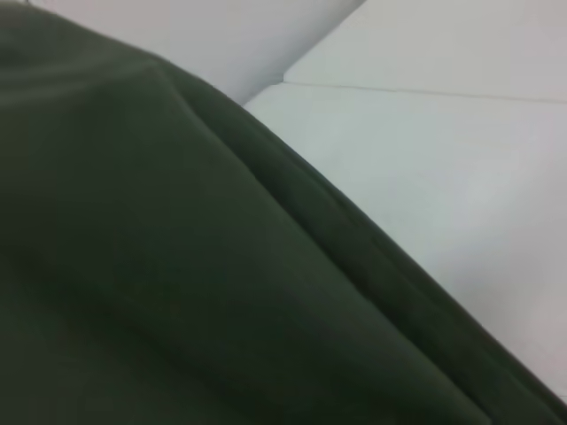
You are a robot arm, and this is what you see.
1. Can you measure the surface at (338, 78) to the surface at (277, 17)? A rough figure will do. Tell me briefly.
Close to 17 cm.
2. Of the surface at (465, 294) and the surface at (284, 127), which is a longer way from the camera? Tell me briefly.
Looks like the surface at (284, 127).
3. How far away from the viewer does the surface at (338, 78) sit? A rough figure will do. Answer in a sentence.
That's 64 cm.
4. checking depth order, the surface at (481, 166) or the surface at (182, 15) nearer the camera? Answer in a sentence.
The surface at (481, 166) is nearer.
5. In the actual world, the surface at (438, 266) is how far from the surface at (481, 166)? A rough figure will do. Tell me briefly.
About 10 cm, straight-line.
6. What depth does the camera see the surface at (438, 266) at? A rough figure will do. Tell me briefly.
Roughly 34 cm from the viewpoint.
